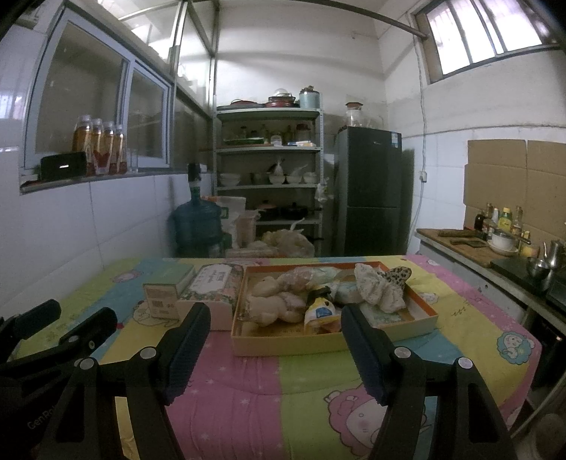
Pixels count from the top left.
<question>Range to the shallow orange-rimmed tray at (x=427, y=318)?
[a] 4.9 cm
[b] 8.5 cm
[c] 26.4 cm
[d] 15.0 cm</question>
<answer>c</answer>
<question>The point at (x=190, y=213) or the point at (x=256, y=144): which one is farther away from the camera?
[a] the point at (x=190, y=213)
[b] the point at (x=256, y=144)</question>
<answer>b</answer>
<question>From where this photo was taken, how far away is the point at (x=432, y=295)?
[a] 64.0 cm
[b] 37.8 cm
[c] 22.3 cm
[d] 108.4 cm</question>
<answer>b</answer>
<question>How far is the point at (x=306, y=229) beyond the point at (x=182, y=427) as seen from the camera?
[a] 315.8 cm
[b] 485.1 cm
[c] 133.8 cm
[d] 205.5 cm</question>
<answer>d</answer>
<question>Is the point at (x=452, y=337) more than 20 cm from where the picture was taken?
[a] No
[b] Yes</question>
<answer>b</answer>
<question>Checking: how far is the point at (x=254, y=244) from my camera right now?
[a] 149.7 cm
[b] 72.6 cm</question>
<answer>a</answer>
